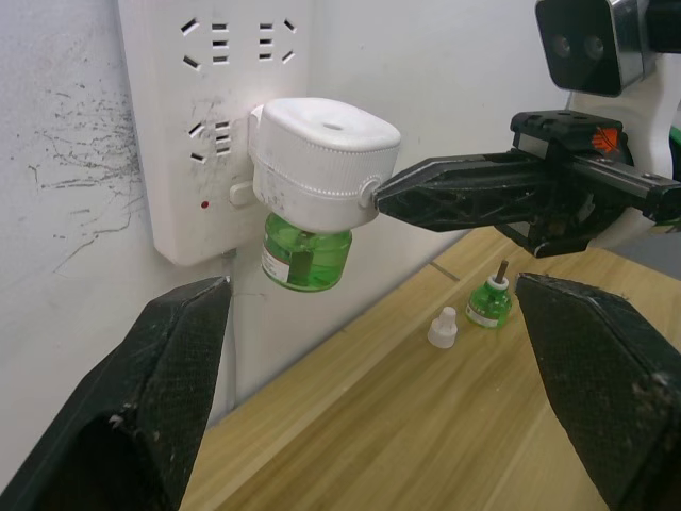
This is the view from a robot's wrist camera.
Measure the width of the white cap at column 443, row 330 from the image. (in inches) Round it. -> Approx. 1 in
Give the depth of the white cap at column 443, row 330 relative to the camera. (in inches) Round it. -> Approx. 16 in
